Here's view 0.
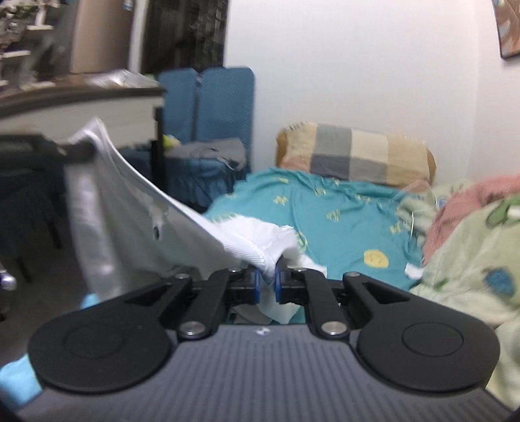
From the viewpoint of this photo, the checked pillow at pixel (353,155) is 97.1 centimeters away.
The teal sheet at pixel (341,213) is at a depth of 65.7 centimeters.
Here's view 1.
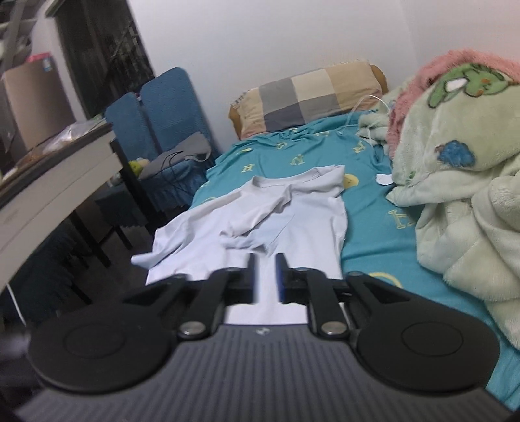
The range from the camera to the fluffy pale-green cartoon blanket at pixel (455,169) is 25.4 centimeters.
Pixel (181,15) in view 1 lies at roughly 107.8 centimeters from the camera.
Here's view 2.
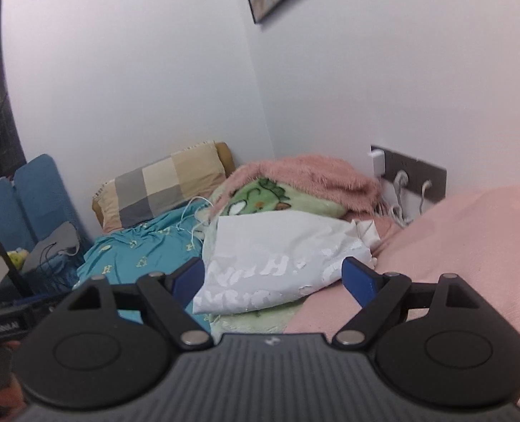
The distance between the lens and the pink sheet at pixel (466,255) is 21.8 centimeters.
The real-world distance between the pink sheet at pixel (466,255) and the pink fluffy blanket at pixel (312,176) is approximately 38.7 centimeters.
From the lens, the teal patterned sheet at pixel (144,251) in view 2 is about 93.8 centimeters away.
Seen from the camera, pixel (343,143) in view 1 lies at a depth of 74.8 centimeters.
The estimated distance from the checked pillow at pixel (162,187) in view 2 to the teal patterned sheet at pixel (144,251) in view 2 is 38.8 centimeters.
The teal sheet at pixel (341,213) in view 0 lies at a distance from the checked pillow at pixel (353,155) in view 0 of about 42.3 centimeters.
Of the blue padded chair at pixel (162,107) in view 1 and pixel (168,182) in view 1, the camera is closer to pixel (168,182) in view 1.
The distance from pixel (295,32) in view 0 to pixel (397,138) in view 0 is 83.5 centimeters.
